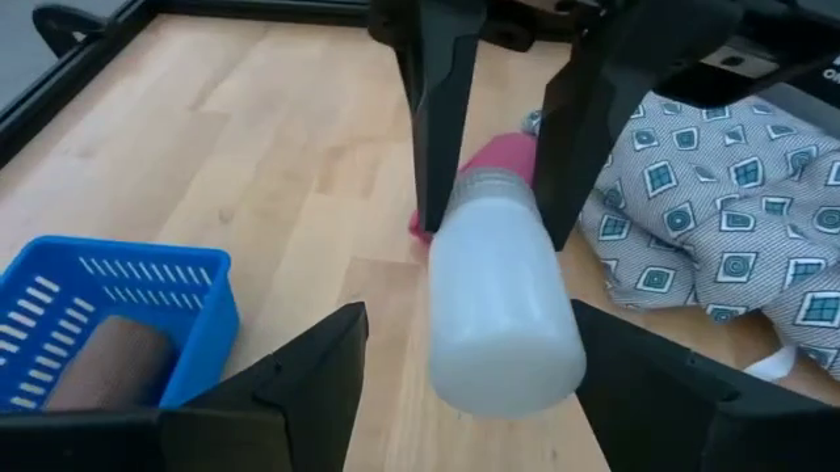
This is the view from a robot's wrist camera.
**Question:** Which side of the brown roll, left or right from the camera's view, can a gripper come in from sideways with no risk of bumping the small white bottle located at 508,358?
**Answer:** left

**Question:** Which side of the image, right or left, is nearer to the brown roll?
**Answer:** left

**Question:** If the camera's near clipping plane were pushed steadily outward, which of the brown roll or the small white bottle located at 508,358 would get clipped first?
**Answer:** the small white bottle

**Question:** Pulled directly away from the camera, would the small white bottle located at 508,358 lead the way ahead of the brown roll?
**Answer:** no

